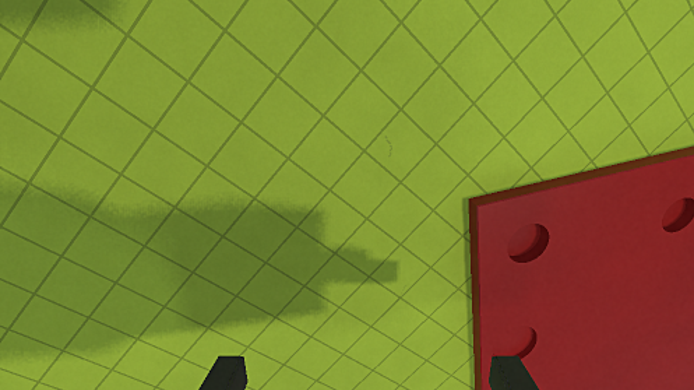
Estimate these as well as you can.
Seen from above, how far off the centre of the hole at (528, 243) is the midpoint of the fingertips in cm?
8.7 cm.
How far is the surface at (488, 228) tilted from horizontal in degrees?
0°.
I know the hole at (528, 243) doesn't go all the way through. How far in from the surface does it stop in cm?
0.7 cm.
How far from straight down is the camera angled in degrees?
24°.
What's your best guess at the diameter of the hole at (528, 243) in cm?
2.1 cm.
